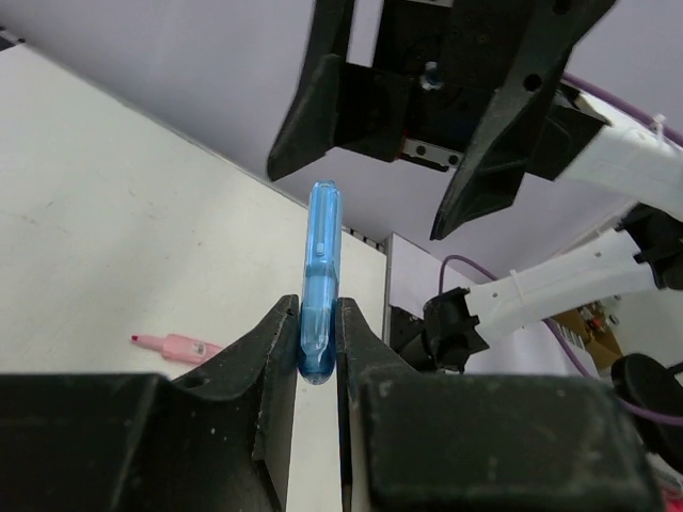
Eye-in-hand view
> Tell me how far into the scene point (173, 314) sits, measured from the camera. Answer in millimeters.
Close to 476 mm.
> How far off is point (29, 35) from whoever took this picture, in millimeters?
Estimated at 655 mm.
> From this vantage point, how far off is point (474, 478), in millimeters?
About 29 mm.
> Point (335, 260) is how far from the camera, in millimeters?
157 mm or so.
